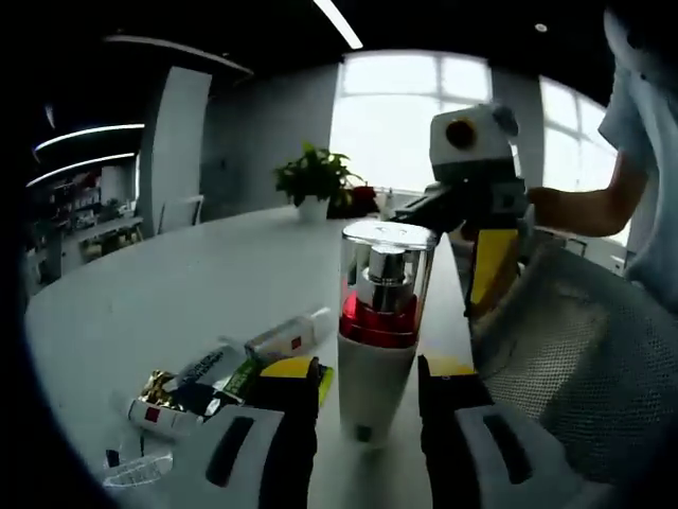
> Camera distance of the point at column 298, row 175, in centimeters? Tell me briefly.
Along the camera's viewing axis, the point at column 298, row 175 is 88.5 cm out.
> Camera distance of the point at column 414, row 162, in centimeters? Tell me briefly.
Along the camera's viewing axis, the point at column 414, row 162 is 210.3 cm out.
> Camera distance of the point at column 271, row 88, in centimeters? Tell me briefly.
Along the camera's viewing axis, the point at column 271, row 88 is 204.7 cm out.
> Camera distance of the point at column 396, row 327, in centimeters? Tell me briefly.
Along the camera's viewing axis, the point at column 396, row 327 is 8.6 cm out.
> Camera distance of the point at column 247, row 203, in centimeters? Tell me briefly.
Along the camera's viewing axis, the point at column 247, row 203 is 252.2 cm out.
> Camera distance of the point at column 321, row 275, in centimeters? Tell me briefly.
Along the camera's viewing axis, the point at column 321, row 275 is 45.5 cm out.
